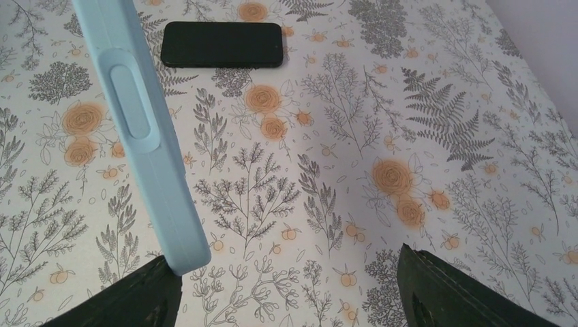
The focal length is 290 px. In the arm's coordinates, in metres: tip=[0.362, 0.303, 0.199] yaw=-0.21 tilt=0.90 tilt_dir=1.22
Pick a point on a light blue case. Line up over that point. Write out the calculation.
Light blue case: at (109, 20)
Where the gripper would land: (264, 293)
Gap right in the picture: about -0.054 m
Gap up in the picture: about 0.053 m
Picture right, in the arm's axes = (cos(yaw), sin(yaw)) = (cos(-0.21), sin(-0.21)) = (0.978, -0.208)
Picture up, in the arm's axes = (-sin(yaw), cos(yaw)) = (0.208, 0.978)
Move = gap right * picture right + gap up * picture up = -0.054 * (0.978, -0.208) + 0.053 * (0.208, 0.978) = (-0.042, 0.063) m
New position = tip + move = (0.362, 0.303) + (-0.042, 0.063) = (0.320, 0.366) m
Distance to move = sqrt((-0.042)^2 + 0.063^2) = 0.076 m
Lined up before the move (within 0.02 m)? 0.076 >= 0.02, so no
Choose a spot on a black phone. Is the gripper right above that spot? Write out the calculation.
Black phone: at (201, 43)
Where the gripper would land: (264, 293)
Gap right in the picture: about -0.092 m
Gap up in the picture: about 0.282 m
Picture right, in the arm's axes = (cos(yaw), sin(yaw)) = (cos(-0.21), sin(-0.21)) = (0.978, -0.208)
Picture up, in the arm's axes = (-sin(yaw), cos(yaw)) = (0.208, 0.978)
Move = gap right * picture right + gap up * picture up = -0.092 * (0.978, -0.208) + 0.282 * (0.208, 0.978) = (-0.031, 0.295) m
New position = tip + move = (0.362, 0.303) + (-0.031, 0.295) = (0.331, 0.598) m
Distance to move = sqrt((-0.031)^2 + 0.295^2) = 0.297 m
Lined up (within 0.02 m)? 0.297 >= 0.02, so no
